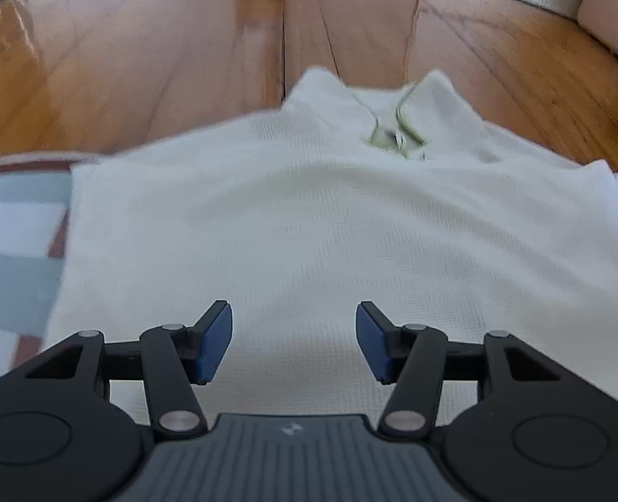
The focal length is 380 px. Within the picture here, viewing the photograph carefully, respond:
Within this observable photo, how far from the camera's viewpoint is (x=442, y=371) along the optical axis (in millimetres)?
80

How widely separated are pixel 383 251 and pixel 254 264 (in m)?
0.083

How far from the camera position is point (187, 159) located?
0.992ft

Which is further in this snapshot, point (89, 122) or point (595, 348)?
point (89, 122)

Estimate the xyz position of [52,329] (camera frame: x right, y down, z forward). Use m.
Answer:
(-0.157, 0.050, 0.197)

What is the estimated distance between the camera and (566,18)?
1.055 metres

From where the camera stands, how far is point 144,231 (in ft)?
0.816

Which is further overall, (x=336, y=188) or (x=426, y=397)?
(x=336, y=188)

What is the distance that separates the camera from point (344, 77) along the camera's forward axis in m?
0.450

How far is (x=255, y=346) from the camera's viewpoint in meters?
0.205

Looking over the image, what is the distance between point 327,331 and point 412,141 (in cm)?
23.6

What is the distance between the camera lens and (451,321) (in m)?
0.221

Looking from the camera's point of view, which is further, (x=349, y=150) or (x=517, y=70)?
(x=517, y=70)

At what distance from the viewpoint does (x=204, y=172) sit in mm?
286

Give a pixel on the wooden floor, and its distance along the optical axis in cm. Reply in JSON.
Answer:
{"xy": [183, 56], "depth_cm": 45.2}

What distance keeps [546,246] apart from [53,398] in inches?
12.62

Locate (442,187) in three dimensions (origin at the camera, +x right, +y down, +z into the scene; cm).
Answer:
(10.7, -4.9, 29.2)

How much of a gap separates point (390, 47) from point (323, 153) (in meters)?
0.342
